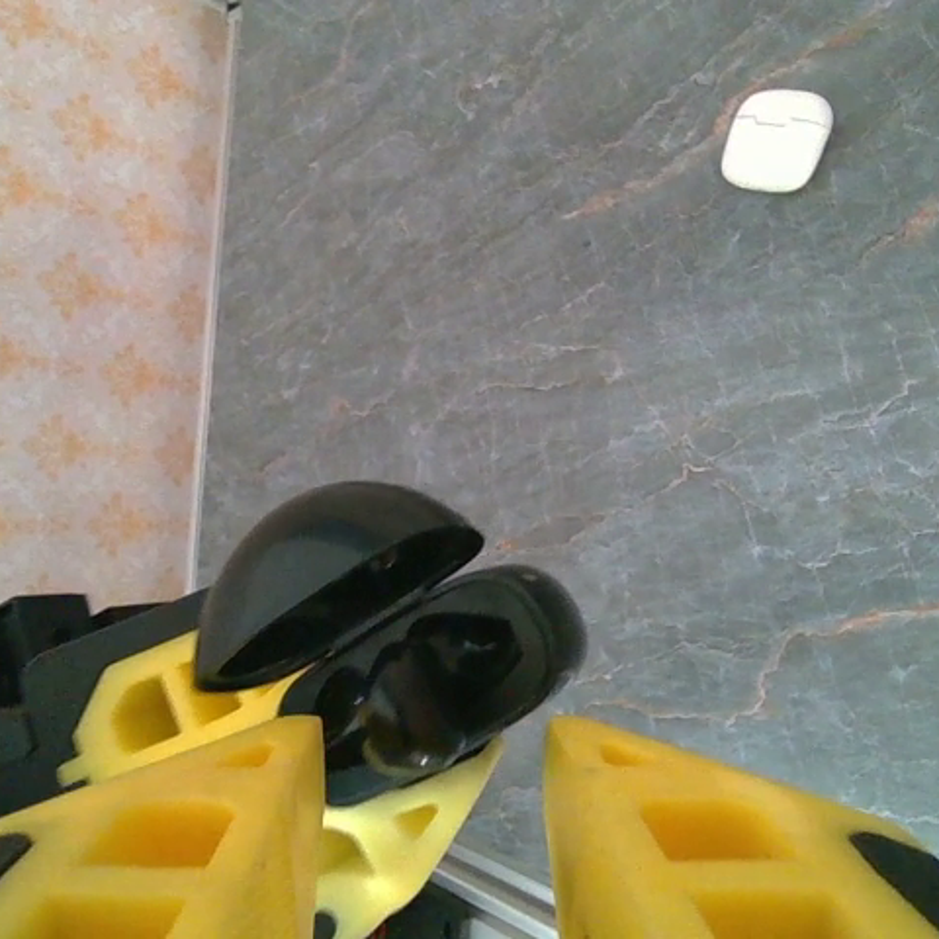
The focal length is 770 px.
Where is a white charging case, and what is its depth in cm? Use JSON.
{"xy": [777, 141], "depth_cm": 35.6}
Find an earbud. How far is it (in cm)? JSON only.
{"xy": [421, 715], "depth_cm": 10.2}
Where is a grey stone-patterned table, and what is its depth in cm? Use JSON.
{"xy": [621, 353], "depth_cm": 42.6}
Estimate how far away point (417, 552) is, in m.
0.097
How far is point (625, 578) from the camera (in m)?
0.417
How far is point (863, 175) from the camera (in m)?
0.350
